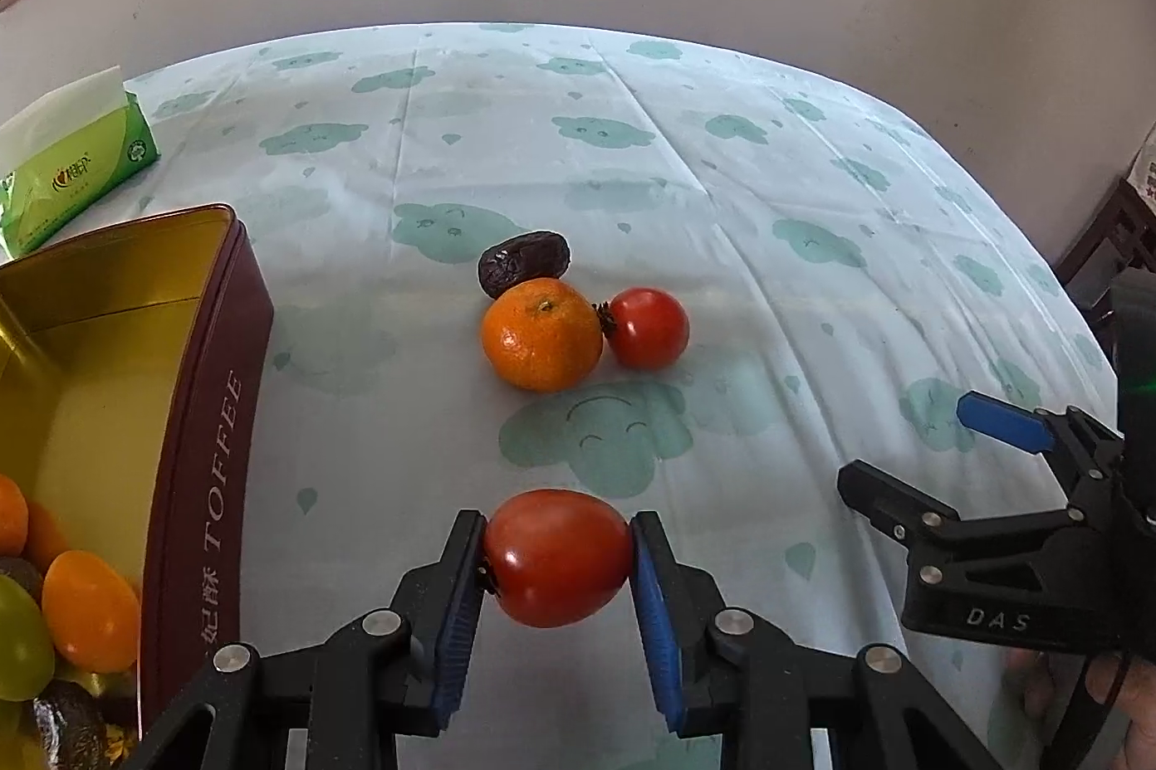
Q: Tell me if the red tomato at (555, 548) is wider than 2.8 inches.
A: no
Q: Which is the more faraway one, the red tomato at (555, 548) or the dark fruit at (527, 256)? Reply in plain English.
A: Probably the dark fruit.
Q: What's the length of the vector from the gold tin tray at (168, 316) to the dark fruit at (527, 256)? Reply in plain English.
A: 6.4 inches
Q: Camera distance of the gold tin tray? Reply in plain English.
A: 7.0 inches.
